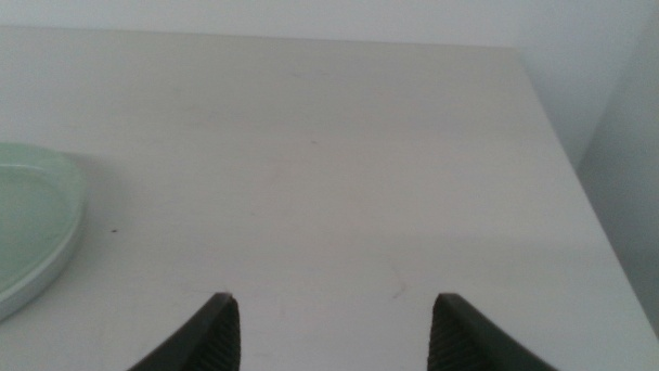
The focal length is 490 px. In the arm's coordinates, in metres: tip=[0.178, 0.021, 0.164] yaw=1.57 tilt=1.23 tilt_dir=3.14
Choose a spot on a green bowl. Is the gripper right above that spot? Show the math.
Green bowl: pixel (12, 227)
Spot straight below the gripper: below the picture
Error right in the picture ≈ -0.220 m
Error up in the picture ≈ 0.181 m
Picture right, in the arm's axes = (cos(yaw), sin(yaw)) = (cos(1.57), sin(1.57)) = (0.001, 1.000)
Picture up, in the arm's axes = (-sin(yaw), cos(yaw)) = (-1.000, 0.001)
Move = error right * picture right + error up * picture up = -0.220 * (0.001, 1.000) + 0.181 * (-1.000, 0.001) = (-0.181, -0.220) m
Goal = tip + move = (0.178, 0.021) + (-0.181, -0.220) = (-0.003, -0.199) m
Distance to move = sqrt((-0.181)^2 + (-0.220)^2) = 0.285 m
Lined up (within 0.02 m)? 0.285 >= 0.02, so no
